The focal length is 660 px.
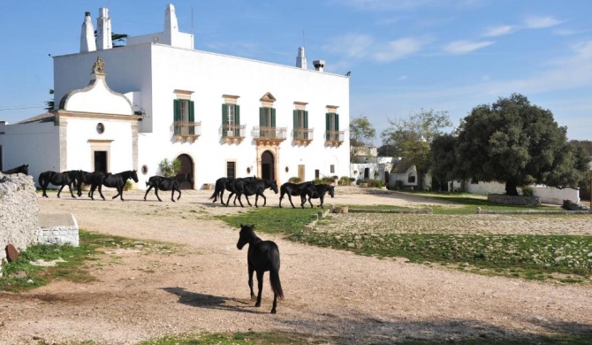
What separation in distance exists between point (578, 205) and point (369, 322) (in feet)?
99.1

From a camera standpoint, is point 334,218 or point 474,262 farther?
point 334,218

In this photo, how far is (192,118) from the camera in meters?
40.6

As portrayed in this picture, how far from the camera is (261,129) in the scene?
1795 inches

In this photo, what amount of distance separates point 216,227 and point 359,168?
127 ft

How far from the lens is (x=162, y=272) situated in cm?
1262

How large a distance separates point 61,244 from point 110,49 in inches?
1113

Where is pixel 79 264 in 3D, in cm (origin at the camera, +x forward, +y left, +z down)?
(1277, 422, 180)

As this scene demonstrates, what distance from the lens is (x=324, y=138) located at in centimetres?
5109

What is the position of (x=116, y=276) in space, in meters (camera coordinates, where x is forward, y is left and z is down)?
(12.14, 3.32, 1.92)

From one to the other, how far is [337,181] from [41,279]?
133 feet

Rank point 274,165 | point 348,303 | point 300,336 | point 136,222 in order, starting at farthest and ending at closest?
point 274,165
point 136,222
point 348,303
point 300,336

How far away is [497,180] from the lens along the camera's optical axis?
4097 cm

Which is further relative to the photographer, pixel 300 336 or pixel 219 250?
pixel 219 250

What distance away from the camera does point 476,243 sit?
16.1 m

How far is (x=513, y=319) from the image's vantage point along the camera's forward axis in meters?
9.73

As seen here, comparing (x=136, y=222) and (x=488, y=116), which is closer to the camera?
(x=136, y=222)

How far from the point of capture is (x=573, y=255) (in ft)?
48.5

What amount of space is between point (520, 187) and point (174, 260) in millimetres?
36486

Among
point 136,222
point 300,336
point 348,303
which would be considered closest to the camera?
point 300,336

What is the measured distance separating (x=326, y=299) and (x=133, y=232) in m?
8.73

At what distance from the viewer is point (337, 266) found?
13.8 meters

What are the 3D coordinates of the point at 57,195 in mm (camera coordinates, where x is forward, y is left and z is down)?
(27922, 10124, 958)
